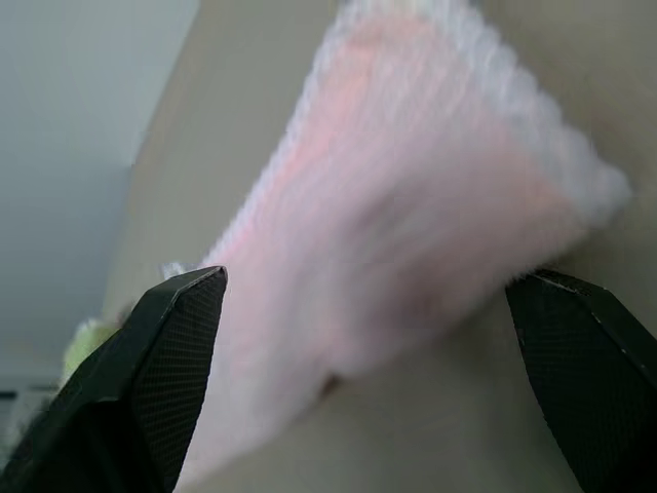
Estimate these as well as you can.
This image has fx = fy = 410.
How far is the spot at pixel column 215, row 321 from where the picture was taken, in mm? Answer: Roughly 95 millimeters from the viewpoint.
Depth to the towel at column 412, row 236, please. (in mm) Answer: I'd say 97 millimeters.
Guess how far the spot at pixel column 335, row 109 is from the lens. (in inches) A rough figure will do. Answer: Around 6 inches.
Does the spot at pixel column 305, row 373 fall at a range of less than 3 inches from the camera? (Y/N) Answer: N.
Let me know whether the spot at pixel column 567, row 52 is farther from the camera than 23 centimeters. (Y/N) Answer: N.
